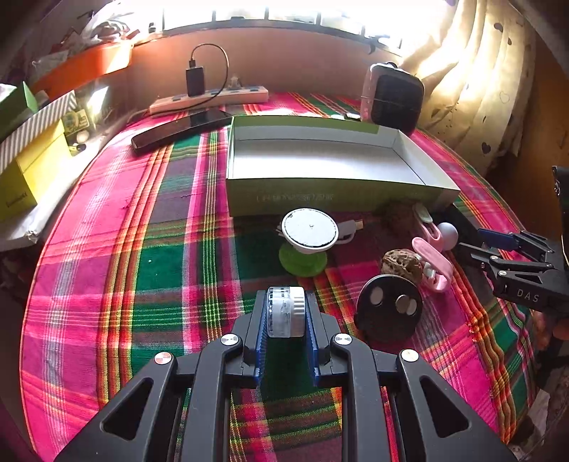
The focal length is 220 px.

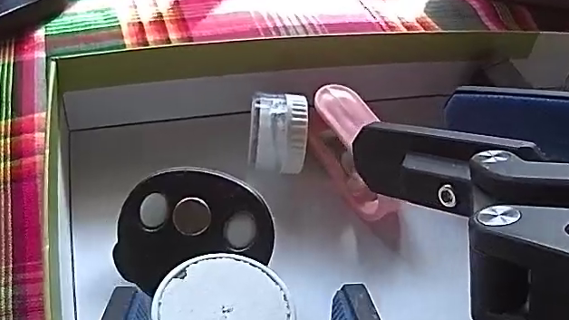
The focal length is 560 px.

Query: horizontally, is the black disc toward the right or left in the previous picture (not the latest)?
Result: Right.
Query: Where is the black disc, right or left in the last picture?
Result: Left.
